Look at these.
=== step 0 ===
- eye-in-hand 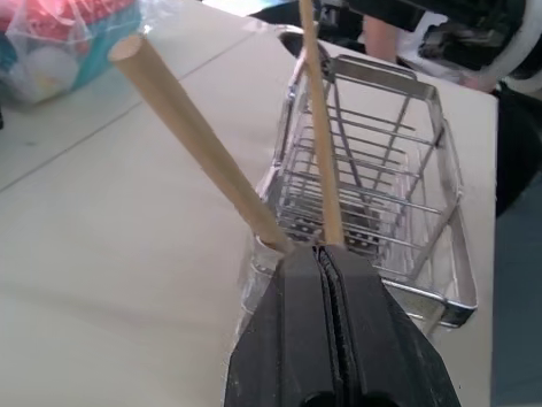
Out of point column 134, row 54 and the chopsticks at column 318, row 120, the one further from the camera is the chopsticks at column 318, row 120.
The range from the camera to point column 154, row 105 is 11 cm.
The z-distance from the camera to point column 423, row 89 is 26 cm.
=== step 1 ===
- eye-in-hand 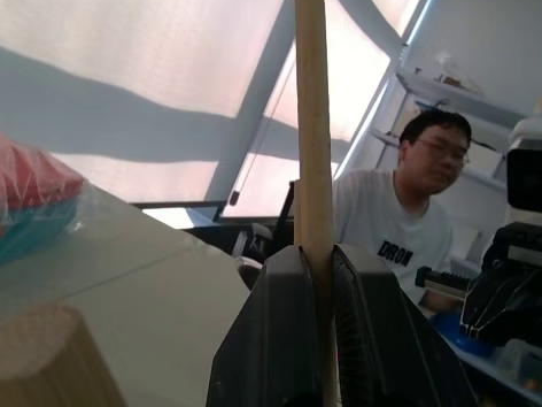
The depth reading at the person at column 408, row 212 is 126 cm.
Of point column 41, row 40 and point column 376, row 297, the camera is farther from point column 41, row 40.
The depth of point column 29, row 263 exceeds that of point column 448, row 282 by 20 cm.
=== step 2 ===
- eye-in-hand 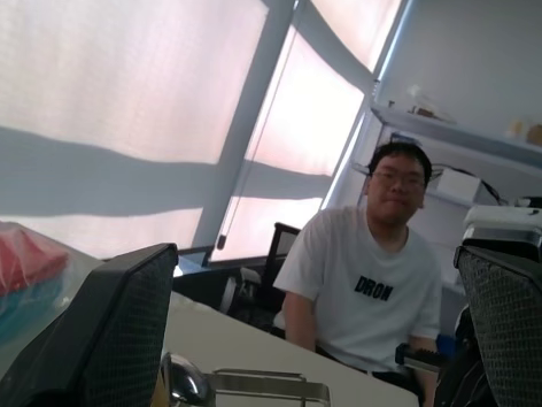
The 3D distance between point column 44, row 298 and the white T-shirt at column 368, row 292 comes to 92 cm.
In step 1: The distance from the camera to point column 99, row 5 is 105 cm.
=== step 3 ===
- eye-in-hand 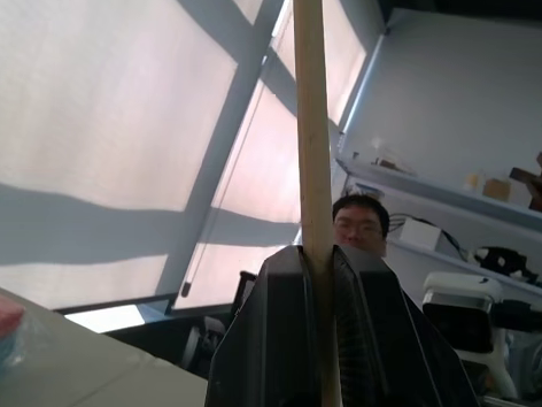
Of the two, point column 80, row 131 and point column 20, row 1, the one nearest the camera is point column 20, row 1.
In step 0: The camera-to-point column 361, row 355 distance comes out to 6 cm.
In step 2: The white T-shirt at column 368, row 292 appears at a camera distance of 124 cm.
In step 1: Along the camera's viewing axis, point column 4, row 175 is 39 cm out.
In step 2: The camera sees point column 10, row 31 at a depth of 92 cm.
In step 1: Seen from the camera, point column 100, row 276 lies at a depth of 49 cm.
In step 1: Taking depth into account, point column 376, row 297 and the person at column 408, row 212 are 124 cm apart.
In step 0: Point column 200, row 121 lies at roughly 12 cm from the camera.
